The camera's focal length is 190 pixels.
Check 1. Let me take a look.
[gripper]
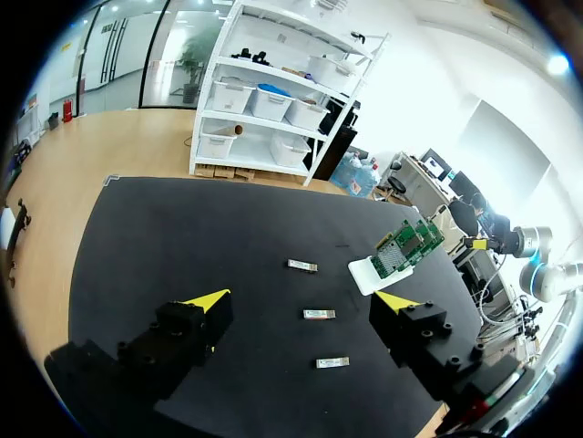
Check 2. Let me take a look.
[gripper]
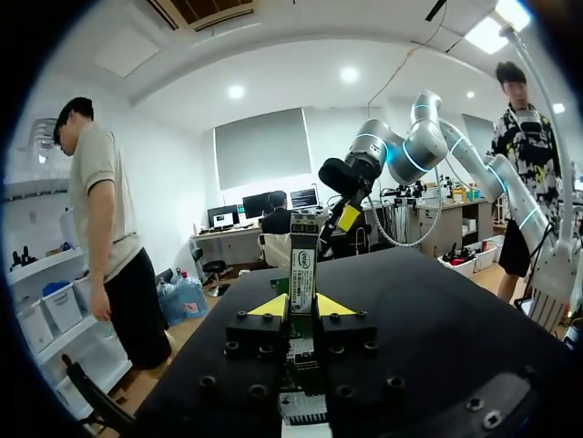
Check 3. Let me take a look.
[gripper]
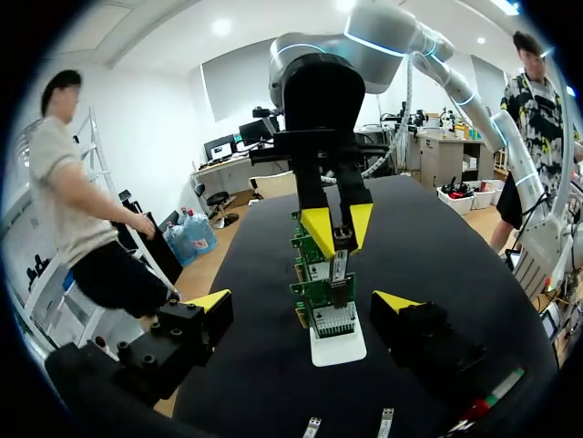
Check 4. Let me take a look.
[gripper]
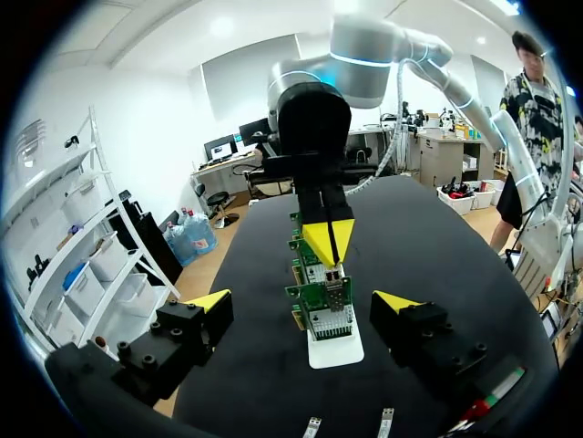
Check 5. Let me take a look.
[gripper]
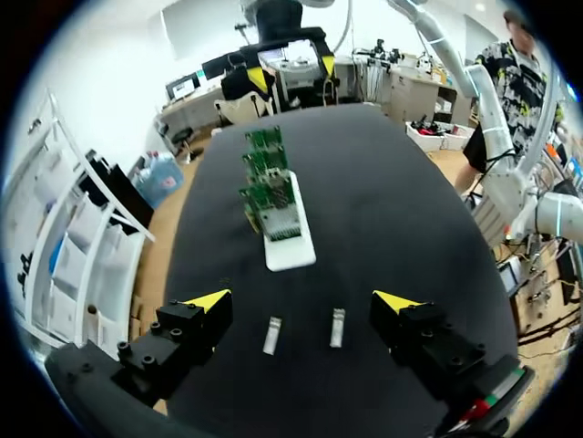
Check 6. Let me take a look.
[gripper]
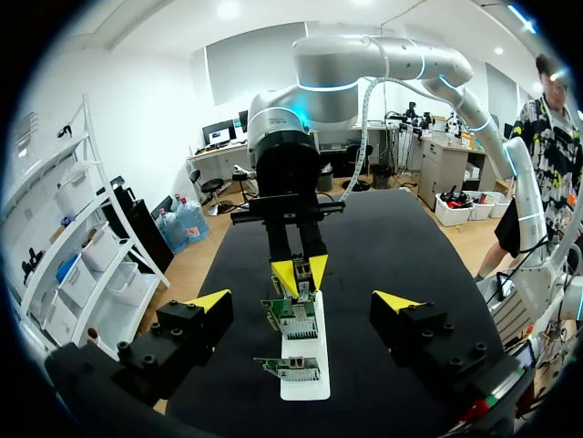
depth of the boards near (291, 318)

24.2 cm

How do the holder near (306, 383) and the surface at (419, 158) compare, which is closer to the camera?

The holder near (306, 383)

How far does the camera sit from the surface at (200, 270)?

152.1 cm

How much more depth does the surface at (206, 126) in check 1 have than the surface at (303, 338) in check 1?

102.0 cm

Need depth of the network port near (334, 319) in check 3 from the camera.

20.5 cm

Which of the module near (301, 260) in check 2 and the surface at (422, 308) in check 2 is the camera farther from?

The surface at (422, 308) in check 2

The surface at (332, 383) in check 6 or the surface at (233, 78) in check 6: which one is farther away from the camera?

The surface at (233, 78) in check 6

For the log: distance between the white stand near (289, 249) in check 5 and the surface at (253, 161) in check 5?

15.6 cm

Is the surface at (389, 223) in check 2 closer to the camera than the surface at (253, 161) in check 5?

No

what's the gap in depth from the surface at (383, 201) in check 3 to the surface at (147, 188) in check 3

104.1 cm

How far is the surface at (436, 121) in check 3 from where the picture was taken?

206.4 cm

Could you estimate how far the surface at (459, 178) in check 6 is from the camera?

148.3 cm

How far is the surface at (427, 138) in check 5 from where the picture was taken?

144.5 cm

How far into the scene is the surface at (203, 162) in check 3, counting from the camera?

280.0 cm

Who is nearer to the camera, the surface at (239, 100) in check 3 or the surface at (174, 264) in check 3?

The surface at (174, 264) in check 3

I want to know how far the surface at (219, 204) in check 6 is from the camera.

242.1 cm

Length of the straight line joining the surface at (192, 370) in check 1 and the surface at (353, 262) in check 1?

36.3 cm

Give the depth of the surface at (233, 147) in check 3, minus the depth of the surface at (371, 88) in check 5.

66.2 cm

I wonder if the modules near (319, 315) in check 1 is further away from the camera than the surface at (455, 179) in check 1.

No

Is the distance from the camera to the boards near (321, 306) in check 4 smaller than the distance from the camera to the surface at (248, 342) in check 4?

Yes

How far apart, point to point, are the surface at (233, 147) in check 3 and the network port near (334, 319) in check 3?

302.0 cm

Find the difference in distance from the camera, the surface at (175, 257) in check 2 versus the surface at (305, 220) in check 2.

198.4 cm

